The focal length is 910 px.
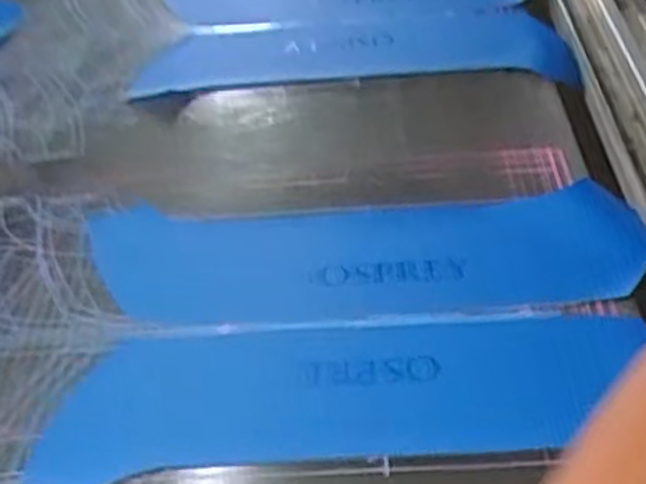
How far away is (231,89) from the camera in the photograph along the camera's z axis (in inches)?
36.35

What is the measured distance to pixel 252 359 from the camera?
2.258ft

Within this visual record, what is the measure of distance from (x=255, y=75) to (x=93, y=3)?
0.828 feet

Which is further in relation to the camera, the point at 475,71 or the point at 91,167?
the point at 475,71

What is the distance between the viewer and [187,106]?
906mm

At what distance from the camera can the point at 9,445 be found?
0.637 m

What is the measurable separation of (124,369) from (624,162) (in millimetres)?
485

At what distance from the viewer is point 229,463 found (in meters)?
0.624

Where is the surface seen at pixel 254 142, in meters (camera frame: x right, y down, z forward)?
(-0.066, -0.095, 0.870)

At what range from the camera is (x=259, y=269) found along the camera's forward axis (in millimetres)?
745

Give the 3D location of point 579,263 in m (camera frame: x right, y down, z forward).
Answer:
(0.204, 0.017, 0.729)

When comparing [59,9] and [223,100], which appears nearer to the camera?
[223,100]

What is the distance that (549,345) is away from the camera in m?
0.696

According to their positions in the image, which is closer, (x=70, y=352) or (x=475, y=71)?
(x=70, y=352)

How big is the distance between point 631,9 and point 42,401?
0.709 meters

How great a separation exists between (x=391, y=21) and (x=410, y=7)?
0.085 feet

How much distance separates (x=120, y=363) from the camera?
69.5cm

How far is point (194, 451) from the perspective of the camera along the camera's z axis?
63.5 centimetres

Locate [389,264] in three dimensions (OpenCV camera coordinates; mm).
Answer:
(54, 19, 746)

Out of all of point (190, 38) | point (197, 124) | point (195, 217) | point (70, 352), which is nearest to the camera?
point (70, 352)

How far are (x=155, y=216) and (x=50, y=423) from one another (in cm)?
21.8

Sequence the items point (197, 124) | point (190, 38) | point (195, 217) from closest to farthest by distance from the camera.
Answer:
point (195, 217) < point (197, 124) < point (190, 38)

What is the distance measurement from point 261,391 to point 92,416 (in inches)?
4.90
